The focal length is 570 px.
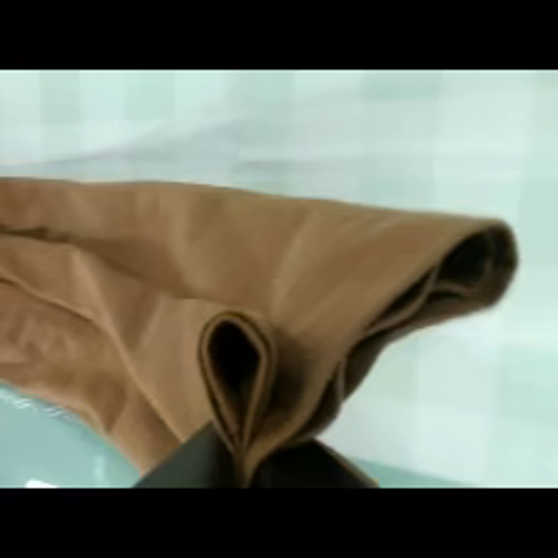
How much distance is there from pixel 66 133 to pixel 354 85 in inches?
8.18

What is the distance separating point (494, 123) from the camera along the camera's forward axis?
264 mm

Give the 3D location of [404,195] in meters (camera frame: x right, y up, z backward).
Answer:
(0.083, 0.058, -0.291)

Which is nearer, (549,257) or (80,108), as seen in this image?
(549,257)

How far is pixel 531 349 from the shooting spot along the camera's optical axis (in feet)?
0.921

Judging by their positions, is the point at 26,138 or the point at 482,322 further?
the point at 26,138

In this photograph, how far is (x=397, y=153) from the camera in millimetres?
288

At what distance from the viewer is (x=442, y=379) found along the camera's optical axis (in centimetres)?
30.6

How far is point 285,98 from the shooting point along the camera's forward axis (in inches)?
12.20

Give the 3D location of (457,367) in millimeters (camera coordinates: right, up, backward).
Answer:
(113, -30, -301)

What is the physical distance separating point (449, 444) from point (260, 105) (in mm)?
214

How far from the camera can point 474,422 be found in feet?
0.992

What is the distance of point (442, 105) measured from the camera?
10.71 inches

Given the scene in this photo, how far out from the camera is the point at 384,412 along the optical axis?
1.069 ft

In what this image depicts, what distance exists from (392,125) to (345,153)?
2.8 cm

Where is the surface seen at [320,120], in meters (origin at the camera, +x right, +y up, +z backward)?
(0.041, 0.101, -0.303)

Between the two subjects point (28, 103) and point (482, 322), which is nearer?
point (482, 322)

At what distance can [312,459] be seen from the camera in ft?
0.481

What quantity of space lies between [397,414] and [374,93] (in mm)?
173

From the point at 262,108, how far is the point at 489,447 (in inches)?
8.67

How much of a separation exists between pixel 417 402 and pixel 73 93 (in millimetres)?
296
